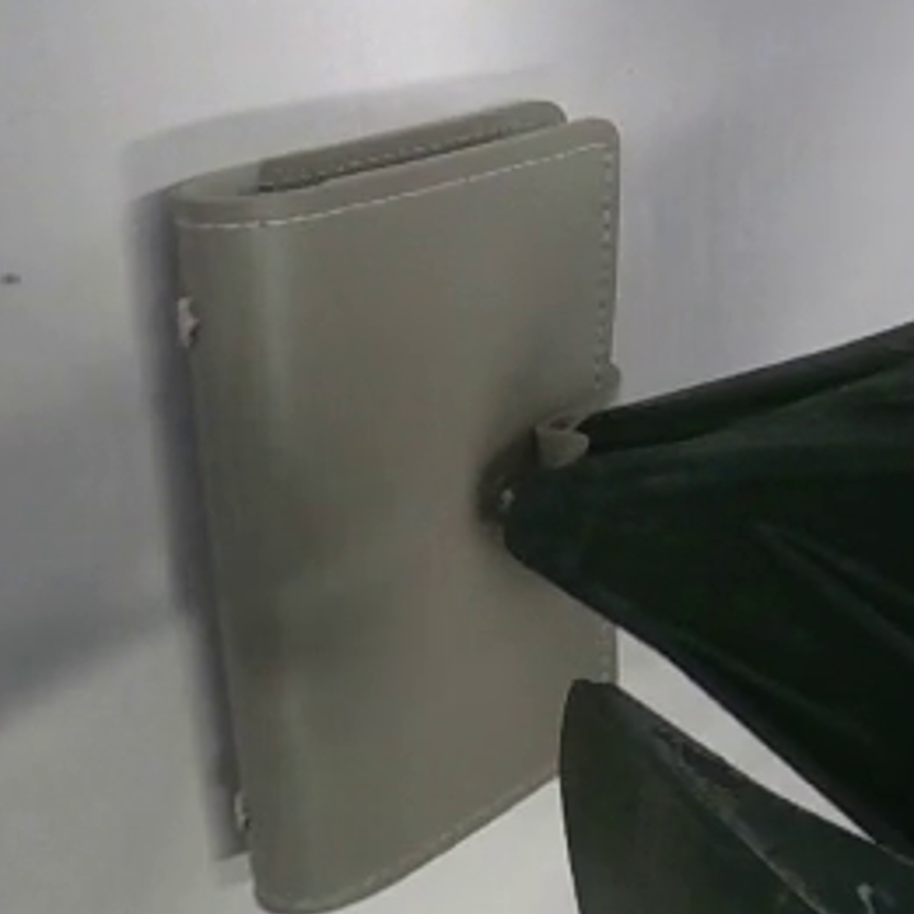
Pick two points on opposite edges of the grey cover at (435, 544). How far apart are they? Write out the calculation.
Real size ≈ 10.5 cm
Endpoints: (389, 138), (468, 830)
Size in the image = √((468 − 389)² + (830 − 138)²) = 696 px
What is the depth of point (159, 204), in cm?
17.2
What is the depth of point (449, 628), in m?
0.202
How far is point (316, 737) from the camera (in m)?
0.194
